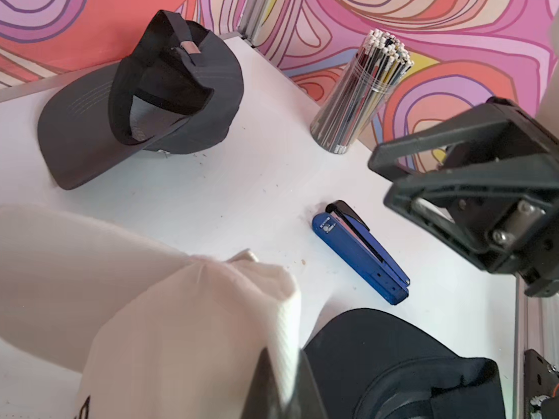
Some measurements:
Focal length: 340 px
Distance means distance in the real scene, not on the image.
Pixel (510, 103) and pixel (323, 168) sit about 37.5 centimeters from each other.
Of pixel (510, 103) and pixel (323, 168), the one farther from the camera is pixel (323, 168).
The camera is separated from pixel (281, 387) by 7.6 centimeters.
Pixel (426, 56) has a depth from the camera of 59.6 centimeters.
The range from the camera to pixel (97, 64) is 50.7 centimeters.
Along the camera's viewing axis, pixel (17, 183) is 35.0 centimeters out.
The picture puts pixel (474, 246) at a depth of 19.6 centimeters.
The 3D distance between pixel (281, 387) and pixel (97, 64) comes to 57.3 centimeters.
